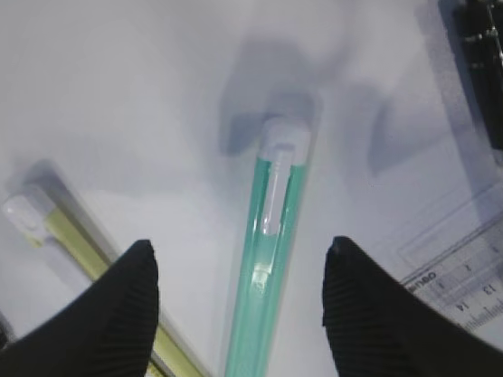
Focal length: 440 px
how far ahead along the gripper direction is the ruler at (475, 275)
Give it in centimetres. 1.3 cm
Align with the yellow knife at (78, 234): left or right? left
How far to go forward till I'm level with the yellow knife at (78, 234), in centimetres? 4.1 cm
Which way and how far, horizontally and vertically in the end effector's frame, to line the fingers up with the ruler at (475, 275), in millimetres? 77 mm right, 20 mm down
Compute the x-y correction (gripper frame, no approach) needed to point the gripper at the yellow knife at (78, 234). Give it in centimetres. 5.8 cm left, 2.1 cm down
